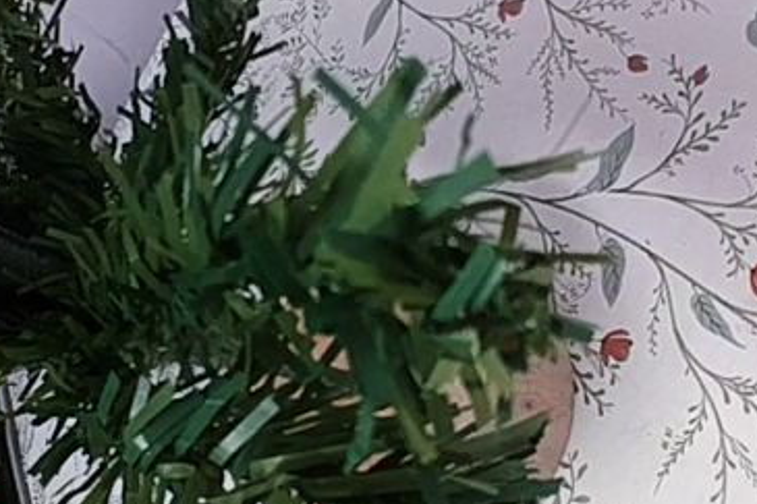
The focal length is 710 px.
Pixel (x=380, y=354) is 0.16 metres above the table.
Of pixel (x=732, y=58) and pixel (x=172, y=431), pixel (x=172, y=431) is higher.
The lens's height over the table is 0.20 metres.
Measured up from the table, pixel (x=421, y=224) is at 0.16 metres.
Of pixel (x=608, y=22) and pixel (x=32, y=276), pixel (x=32, y=276) is higher.
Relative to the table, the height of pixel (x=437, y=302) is 0.16 metres.
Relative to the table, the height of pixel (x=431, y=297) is 0.16 metres.
